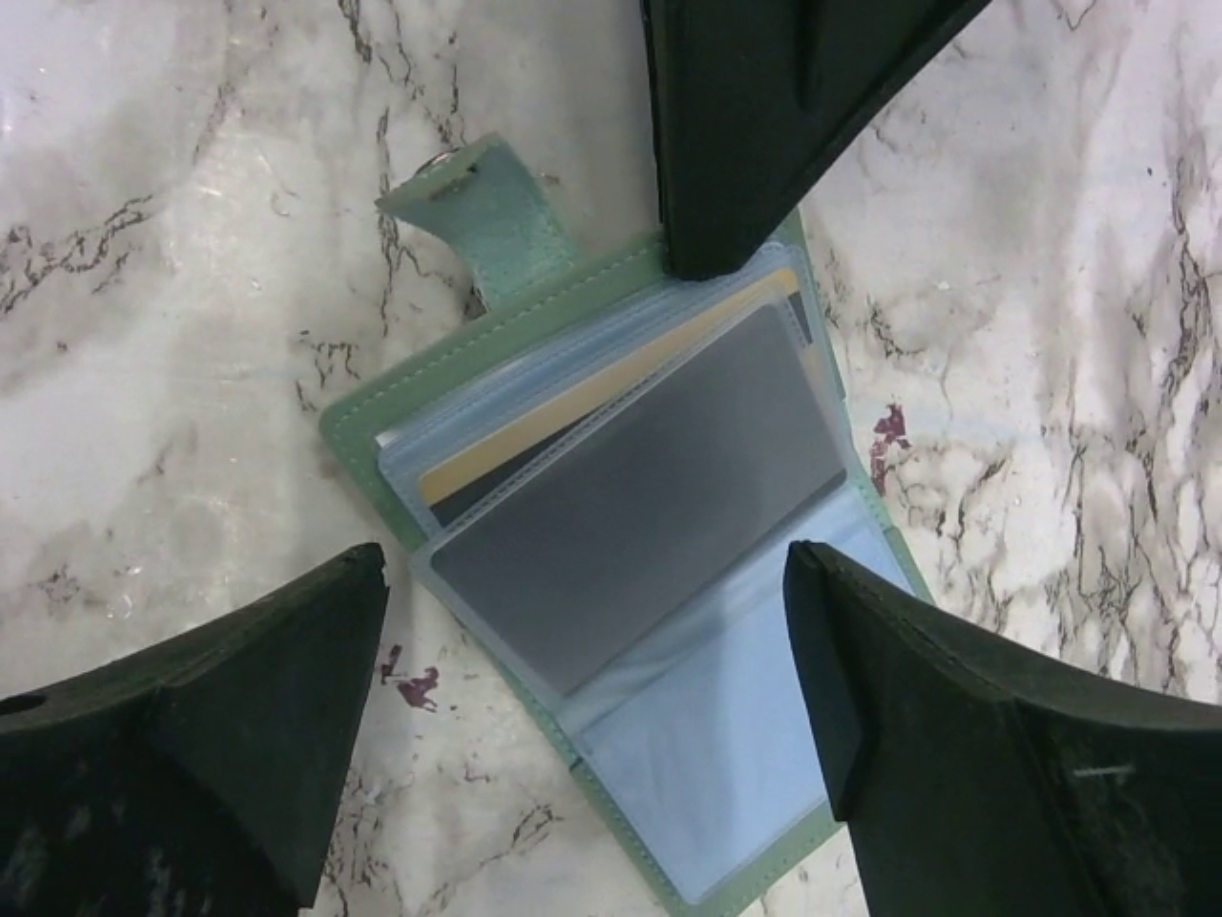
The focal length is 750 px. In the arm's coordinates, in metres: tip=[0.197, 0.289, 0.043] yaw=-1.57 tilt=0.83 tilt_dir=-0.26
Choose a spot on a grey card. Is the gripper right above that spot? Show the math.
Grey card: at (629, 509)
Where the gripper would land: (581, 556)
Gap right in the picture: about 0.010 m
Gap up in the picture: about 0.010 m
Picture right, in the arm's axes = (cos(yaw), sin(yaw)) = (cos(-1.57), sin(-1.57)) = (0.001, -1.000)
Picture up, in the arm's axes = (-sin(yaw), cos(yaw)) = (1.000, 0.001)
Move = gap right * picture right + gap up * picture up = 0.010 * (0.001, -1.000) + 0.010 * (1.000, 0.001) = (0.010, -0.010) m
New position = tip + move = (0.197, 0.289) + (0.010, -0.010) = (0.207, 0.279) m
Length of the move = sqrt(0.010^2 + (-0.010)^2) = 0.014 m
Lined up (within 0.02 m)? 0.014 < 0.02, so yes
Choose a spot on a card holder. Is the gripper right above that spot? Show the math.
Card holder: at (501, 230)
Where the gripper would land: (581, 556)
Gap right in the picture: about -0.015 m
Gap up in the picture: about 0.067 m
Picture right, in the arm's axes = (cos(yaw), sin(yaw)) = (cos(-1.57), sin(-1.57)) = (0.001, -1.000)
Picture up, in the arm's axes = (-sin(yaw), cos(yaw)) = (1.000, 0.001)
Move = gap right * picture right + gap up * picture up = -0.015 * (0.001, -1.000) + 0.067 * (1.000, 0.001) = (0.067, 0.015) m
New position = tip + move = (0.197, 0.289) + (0.067, 0.015) = (0.264, 0.304) m
Length of the move = sqrt(0.067^2 + 0.015^2) = 0.069 m
Lined up (within 0.02 m)? 0.069 >= 0.02, so no
